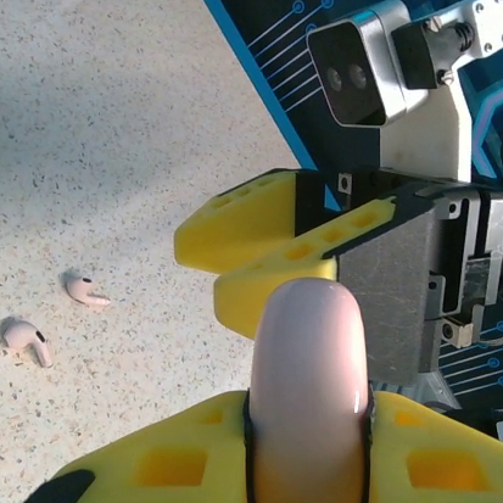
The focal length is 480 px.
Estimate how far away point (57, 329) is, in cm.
29.7
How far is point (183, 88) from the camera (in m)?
0.515
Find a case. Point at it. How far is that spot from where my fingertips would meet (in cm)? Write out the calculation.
Where the fingertips would meet: at (308, 420), depth ≈ 9.3 cm
Case: at (307, 357), depth ≈ 7.6 cm
Forward = object depth - fingertip depth = 7.6 - 9.3 = -1.7 cm
Right of the fingertips ≈ 0.0 cm
Down from the fingertips ≈ -1.6 cm
Distance = √(forward² + right² + down²) = √((-1.7)² + 0.0² + (-1.6)²) = 2.3 cm
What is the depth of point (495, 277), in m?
0.169
